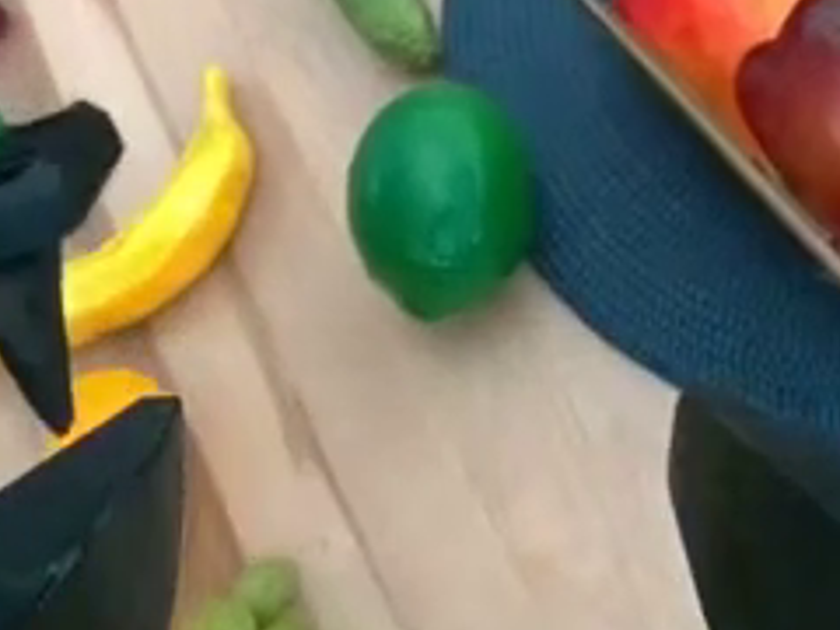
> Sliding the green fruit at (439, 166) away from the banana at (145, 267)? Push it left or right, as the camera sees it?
Right
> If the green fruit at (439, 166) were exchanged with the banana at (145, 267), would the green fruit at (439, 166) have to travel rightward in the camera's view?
No
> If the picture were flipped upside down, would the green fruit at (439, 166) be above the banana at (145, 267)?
No
